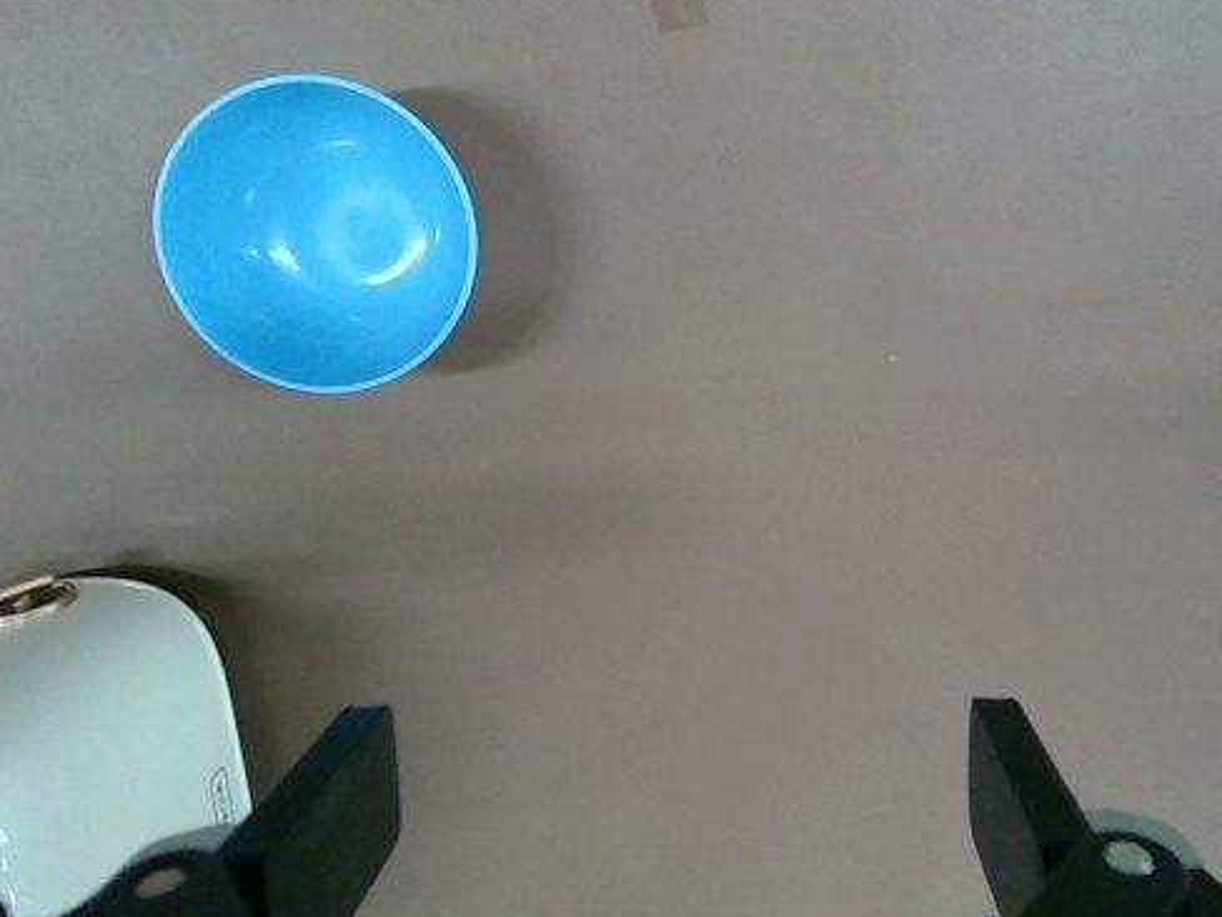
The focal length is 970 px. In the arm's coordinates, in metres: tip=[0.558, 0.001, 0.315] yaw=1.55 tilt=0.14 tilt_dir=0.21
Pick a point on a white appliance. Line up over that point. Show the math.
White appliance: pixel (83, 740)
Spot straight below the gripper: (707, 337)
Error right in the picture ≈ -0.255 m
Error up in the picture ≈ -0.134 m
Picture right, in the arm's axes = (cos(yaw), sin(yaw)) = (cos(1.55), sin(1.55)) = (0.021, 1.000)
Picture up, in the arm's axes = (-sin(yaw), cos(yaw)) = (-1.000, 0.021)
Move = error right × picture right + error up × picture up = -0.255 × (0.021, 1.000) + (-0.134) × (-1.000, 0.021) = (0.129, -0.258) m
New position = tip + move = (0.558, 0.001) + (0.129, -0.258) = (0.687, -0.257) m
Distance to move = √(0.129² + (-0.258)²) = 0.288 m
Lined up before the move (within 0.02 m)? 0.288 ≥ 0.02, so no
